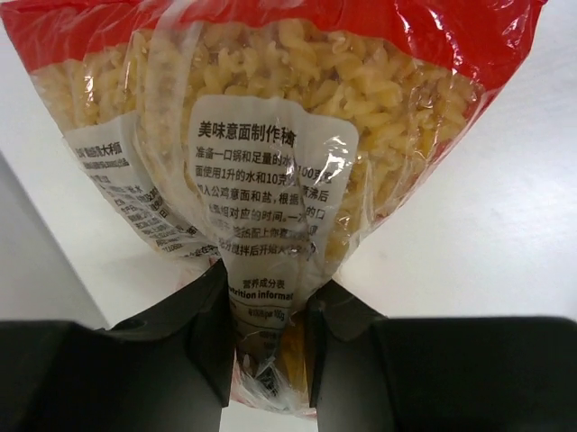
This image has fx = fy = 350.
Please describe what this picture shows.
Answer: A dark two-fingered gripper is pinching a transparent plastic package of spiral pasta with a red top and Chinese text, above a pale surface.
I want to know how far the surface at x=334, y=301 is from the red bag seen at x=270, y=108. Give it in mm. Digits only.
Answer: 50
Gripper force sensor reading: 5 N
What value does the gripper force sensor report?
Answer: The gripper force sensor reports 5 N.
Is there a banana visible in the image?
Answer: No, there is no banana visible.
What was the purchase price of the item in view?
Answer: The photo cannot tell that.
Please report the distance between the lens and the red bag seen at x=270, y=108. Give it in mm. Digits only.
Answer: 83
